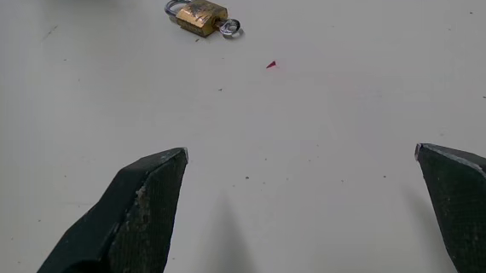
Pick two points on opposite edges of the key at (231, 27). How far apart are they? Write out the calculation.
True size ≈ 1.3 cm
Endpoints: (223, 36), (238, 21)
Apparent size = √((238 − 223)² + (36 − 21)²) = 21 px
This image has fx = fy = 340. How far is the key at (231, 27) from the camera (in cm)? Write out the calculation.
Distance = focal length × true size / apparent size = 340 × 1.3 / 21 = 21.0 cm
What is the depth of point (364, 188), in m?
0.131
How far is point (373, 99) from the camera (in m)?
0.160
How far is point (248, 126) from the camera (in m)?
0.156
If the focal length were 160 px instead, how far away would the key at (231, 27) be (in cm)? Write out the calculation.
Distance = focal length × true size / apparent size = 160 × 1.3 / 21 = 9.9 cm
